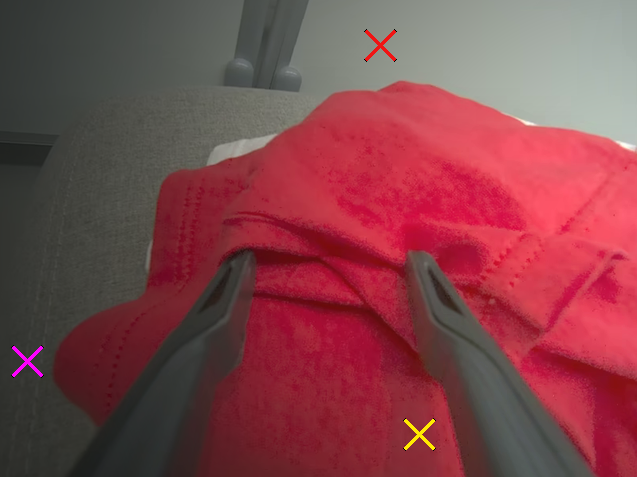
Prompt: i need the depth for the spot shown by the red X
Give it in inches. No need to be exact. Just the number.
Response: 22

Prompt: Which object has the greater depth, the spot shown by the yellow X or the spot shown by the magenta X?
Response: spot shown by the magenta X

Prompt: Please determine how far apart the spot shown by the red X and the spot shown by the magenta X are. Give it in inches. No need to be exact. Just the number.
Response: 22

